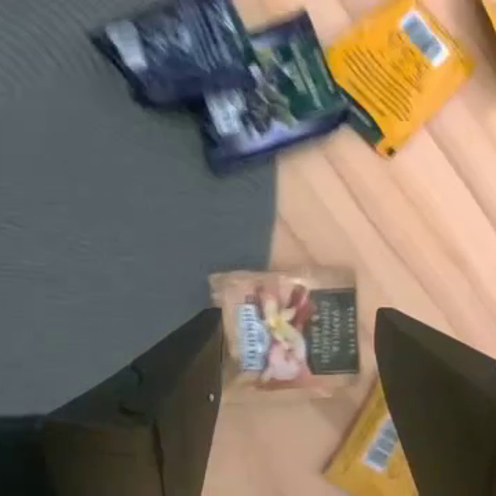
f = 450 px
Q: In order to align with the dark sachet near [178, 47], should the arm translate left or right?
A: left
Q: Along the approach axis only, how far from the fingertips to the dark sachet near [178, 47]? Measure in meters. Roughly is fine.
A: ~0.13 m
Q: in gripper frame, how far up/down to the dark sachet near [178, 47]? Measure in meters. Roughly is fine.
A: 0.07 m up
